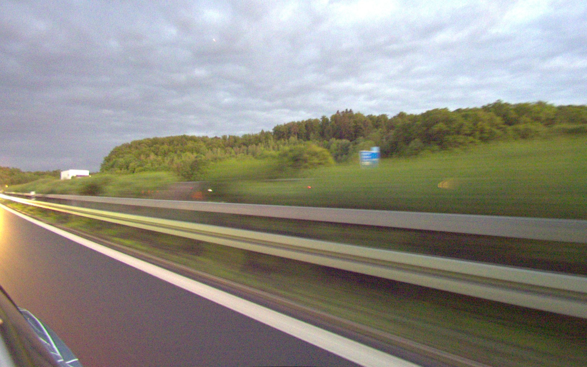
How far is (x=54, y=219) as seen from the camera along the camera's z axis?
14784mm

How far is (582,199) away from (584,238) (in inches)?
13.4

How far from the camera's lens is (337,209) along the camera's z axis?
4.01 metres

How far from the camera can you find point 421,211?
11.2 feet

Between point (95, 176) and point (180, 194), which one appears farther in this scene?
point (95, 176)

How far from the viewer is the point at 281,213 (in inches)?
186

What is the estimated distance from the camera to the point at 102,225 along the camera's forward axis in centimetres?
1143

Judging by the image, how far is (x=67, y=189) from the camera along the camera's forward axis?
50.7 feet

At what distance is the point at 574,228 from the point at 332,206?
2.49m

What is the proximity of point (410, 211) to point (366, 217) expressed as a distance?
1.65 feet

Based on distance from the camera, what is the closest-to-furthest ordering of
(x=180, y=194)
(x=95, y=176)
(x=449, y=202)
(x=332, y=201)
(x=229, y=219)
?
(x=449, y=202)
(x=332, y=201)
(x=229, y=219)
(x=180, y=194)
(x=95, y=176)

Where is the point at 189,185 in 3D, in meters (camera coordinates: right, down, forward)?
(-3.32, 0.11, 10.22)

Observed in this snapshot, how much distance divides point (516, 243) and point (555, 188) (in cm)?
72

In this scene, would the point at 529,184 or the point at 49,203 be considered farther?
the point at 49,203

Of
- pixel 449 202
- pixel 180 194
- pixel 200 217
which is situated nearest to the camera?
pixel 449 202

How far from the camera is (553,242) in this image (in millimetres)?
2672

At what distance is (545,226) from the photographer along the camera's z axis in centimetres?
261

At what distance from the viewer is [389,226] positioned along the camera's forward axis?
3.65 metres

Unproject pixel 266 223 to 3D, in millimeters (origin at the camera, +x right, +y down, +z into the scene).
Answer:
(-597, 1050, 8031)

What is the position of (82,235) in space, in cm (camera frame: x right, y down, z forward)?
(-663, 167, 981)

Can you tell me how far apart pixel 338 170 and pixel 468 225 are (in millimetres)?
2251

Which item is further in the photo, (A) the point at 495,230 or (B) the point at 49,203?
(B) the point at 49,203

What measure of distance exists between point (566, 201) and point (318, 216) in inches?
103
